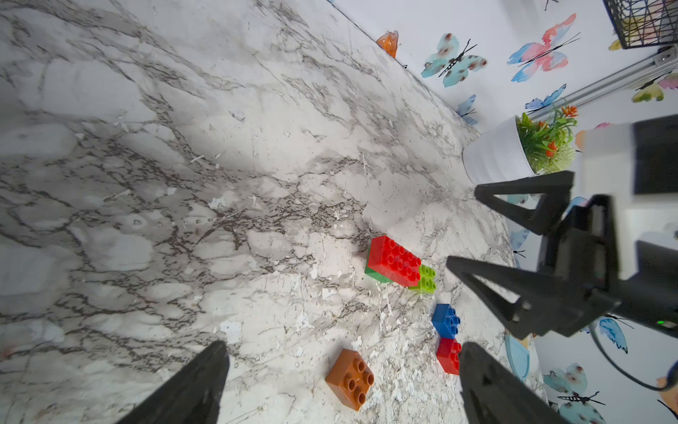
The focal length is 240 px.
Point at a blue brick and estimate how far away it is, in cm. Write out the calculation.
Position in the image: (446, 321)
Edges: (442, 337), (449, 305)
Span in the image = sqrt((449 - 442)**2 + (337 - 305)**2) = 33 px
Real span ~ 4.4 cm
Depth = focal length * real span / span in the image = 240 * 4.4 / 33 = 32.0 cm
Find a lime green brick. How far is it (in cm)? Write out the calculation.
Position in the image: (424, 290)
Edges: (420, 292), (432, 269)
Span in the image = sqrt((432 - 420)**2 + (292 - 269)**2) = 26 px
Real span ~ 3.5 cm
Depth = focal length * real span / span in the image = 240 * 3.5 / 26 = 32.3 cm
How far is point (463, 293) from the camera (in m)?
0.417
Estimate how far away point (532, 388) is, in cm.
53.9
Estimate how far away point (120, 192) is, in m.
0.153
